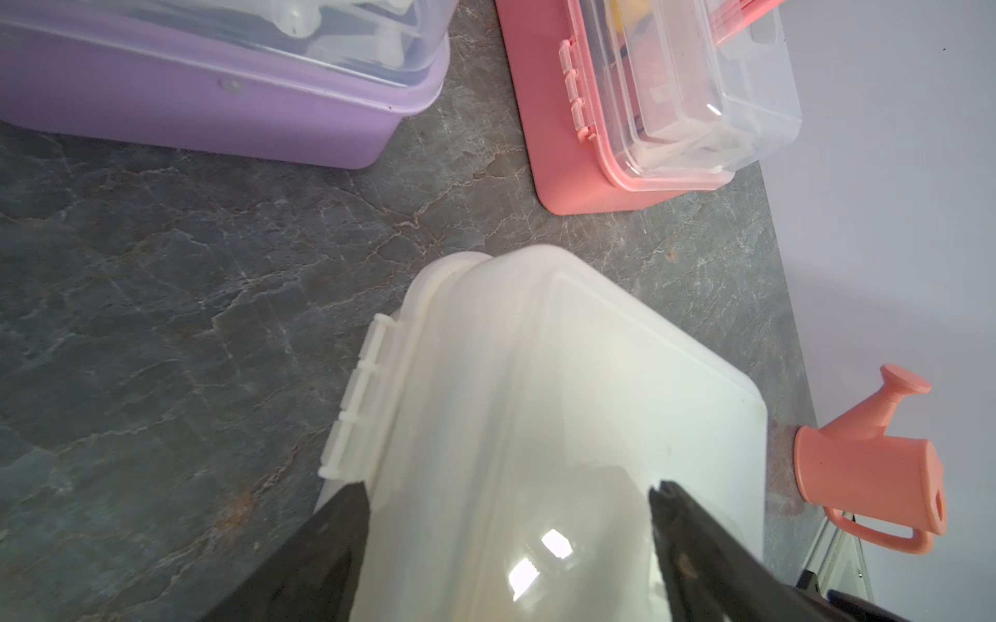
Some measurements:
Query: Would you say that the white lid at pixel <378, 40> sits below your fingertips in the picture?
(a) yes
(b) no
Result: b
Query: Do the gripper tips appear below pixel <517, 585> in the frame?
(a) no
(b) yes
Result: a
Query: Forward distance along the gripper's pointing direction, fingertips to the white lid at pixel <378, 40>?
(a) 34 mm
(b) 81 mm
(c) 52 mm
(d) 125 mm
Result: b
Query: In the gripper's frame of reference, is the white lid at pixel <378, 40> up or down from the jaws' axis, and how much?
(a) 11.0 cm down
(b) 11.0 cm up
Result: b
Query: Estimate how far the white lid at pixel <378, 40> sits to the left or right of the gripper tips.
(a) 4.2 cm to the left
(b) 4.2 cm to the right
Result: a
